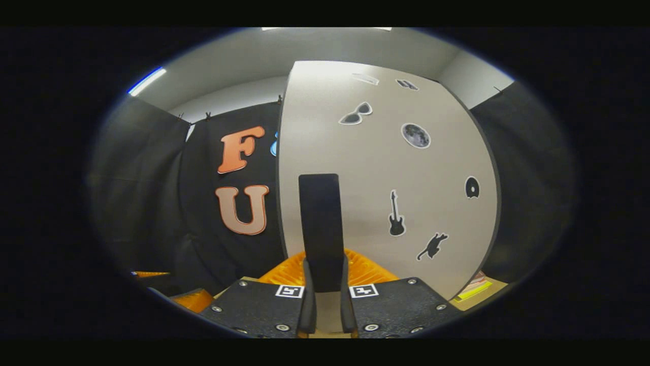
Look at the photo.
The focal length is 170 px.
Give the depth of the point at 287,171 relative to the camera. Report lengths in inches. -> 6.2
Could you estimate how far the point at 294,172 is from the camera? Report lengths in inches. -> 6.2
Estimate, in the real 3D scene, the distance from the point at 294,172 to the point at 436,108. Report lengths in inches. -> 10.2
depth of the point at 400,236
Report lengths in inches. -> 5.9
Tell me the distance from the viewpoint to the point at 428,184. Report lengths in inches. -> 6.4
